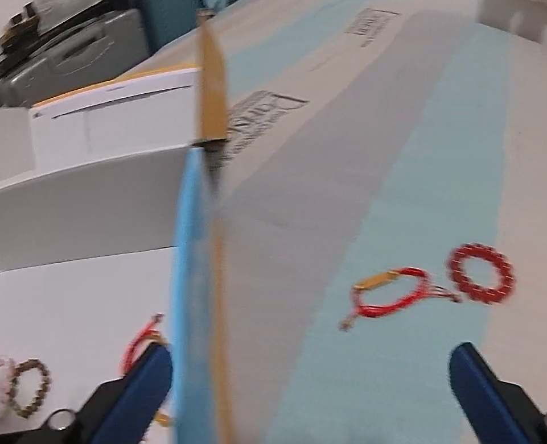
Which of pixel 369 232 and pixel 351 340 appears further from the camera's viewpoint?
pixel 369 232

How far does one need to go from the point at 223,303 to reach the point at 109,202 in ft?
0.486

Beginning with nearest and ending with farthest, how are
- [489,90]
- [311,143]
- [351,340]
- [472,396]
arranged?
1. [472,396]
2. [351,340]
3. [311,143]
4. [489,90]

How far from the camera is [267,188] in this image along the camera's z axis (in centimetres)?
41.3

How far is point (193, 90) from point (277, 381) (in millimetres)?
409

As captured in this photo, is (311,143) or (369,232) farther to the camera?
(311,143)

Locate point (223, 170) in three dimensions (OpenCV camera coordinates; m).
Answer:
(-0.064, -0.066, 0.443)

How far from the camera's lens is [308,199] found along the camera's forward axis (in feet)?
1.294

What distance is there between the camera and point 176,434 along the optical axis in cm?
13.3

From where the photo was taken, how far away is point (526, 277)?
294 mm

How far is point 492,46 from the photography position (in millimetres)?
729

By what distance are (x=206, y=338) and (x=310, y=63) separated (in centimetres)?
63.4

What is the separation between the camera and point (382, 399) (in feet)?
0.776

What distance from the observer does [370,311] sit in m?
0.286

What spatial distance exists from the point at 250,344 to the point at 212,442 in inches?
4.37

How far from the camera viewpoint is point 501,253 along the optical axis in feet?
1.039

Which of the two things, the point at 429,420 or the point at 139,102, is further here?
the point at 139,102

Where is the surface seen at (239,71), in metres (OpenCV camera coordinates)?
(-0.075, -0.312, 0.677)

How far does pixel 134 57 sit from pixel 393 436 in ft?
3.449

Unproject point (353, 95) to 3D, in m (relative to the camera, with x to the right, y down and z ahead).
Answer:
(0.136, -0.225, 0.577)

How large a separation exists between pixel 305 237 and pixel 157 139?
0.291 meters

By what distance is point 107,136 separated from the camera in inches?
19.40

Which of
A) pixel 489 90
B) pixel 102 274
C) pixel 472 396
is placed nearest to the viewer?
pixel 472 396
